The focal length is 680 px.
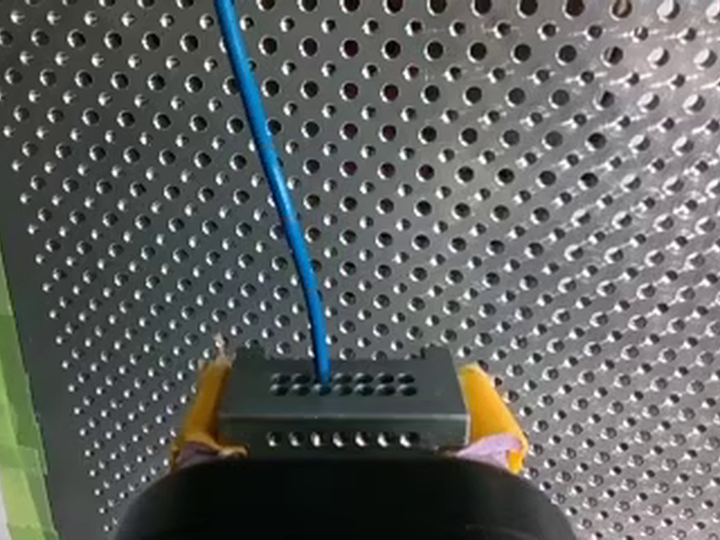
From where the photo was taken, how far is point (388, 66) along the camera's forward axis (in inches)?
13.01

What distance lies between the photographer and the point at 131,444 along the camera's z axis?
47.8 cm

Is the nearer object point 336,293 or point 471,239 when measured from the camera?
point 471,239

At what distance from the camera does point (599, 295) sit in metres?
0.375

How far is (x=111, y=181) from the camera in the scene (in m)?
0.379

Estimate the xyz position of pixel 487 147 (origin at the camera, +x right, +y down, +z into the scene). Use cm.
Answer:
(6.3, -6.1, 34.4)

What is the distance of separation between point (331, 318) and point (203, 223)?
0.093 m

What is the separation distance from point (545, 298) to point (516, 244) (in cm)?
3.9

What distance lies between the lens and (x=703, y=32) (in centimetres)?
30.8

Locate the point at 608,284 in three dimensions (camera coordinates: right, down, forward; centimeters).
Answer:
(13.5, 0.8, 37.4)

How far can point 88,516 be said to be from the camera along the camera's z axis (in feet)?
1.718

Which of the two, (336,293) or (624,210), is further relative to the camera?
(336,293)

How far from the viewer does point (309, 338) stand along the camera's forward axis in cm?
41.3

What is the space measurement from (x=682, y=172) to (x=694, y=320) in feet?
0.286

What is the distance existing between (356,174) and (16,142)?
7.54 inches

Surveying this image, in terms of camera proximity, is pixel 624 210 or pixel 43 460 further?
pixel 43 460

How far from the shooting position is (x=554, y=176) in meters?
0.349
